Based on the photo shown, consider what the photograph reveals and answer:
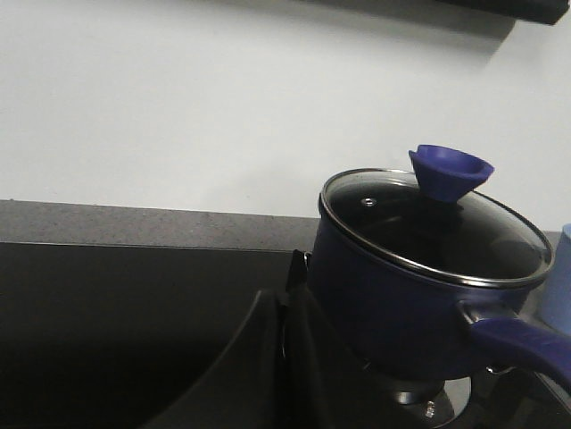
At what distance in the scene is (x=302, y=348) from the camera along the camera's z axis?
83 millimetres

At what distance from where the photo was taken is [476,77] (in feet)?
1.90

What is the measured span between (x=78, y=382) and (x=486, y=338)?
0.917 feet

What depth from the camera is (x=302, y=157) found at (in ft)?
1.90

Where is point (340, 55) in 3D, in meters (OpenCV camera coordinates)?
(0.065, -0.169, 0.529)

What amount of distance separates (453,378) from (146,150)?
1.331 ft

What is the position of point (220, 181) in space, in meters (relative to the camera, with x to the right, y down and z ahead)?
(-0.085, -0.019, 0.571)

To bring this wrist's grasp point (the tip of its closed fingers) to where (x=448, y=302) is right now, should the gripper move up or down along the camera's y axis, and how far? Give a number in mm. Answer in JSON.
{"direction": "down", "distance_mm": 30}

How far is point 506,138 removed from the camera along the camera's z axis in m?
0.63

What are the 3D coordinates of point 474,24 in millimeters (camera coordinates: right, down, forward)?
(232, -212, 548)

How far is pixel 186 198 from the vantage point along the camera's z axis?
57.3 cm

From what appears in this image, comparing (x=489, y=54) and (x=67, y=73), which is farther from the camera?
(x=489, y=54)

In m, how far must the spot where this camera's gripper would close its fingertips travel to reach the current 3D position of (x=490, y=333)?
0.17

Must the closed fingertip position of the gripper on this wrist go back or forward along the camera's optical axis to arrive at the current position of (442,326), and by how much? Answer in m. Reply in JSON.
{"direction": "forward", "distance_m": 0.157}

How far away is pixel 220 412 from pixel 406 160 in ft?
1.91

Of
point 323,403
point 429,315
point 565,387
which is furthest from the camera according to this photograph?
point 429,315

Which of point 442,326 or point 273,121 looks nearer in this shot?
point 442,326

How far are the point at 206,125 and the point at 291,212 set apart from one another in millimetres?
171

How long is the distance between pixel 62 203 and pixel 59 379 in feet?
0.89

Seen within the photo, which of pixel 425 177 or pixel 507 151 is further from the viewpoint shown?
pixel 507 151

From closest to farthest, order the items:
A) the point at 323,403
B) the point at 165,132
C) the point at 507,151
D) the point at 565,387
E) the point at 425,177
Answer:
the point at 323,403
the point at 565,387
the point at 425,177
the point at 165,132
the point at 507,151

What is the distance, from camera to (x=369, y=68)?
0.54m

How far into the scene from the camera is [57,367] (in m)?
0.33

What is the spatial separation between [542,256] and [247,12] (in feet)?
1.23

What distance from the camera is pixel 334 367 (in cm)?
7.7

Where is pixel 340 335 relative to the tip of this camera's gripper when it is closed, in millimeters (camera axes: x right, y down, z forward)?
(39, 65, 196)

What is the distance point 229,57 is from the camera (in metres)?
0.50
